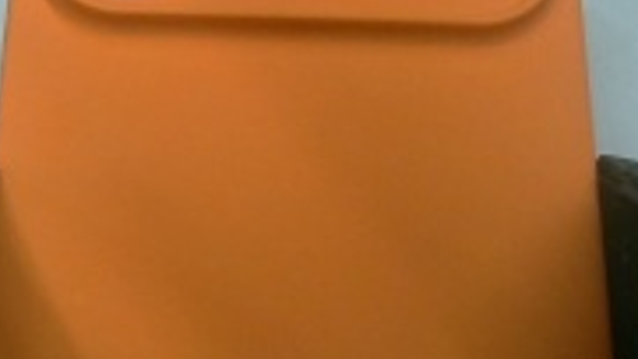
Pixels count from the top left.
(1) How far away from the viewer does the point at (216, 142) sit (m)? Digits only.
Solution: 0.084
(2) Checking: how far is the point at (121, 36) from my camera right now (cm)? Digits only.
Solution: 8.5
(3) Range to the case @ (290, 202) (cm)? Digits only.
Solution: 8.3
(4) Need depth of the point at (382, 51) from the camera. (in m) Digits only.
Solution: 0.088
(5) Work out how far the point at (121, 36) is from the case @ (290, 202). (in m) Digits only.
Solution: 0.027
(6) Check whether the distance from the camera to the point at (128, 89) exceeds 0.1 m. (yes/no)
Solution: no
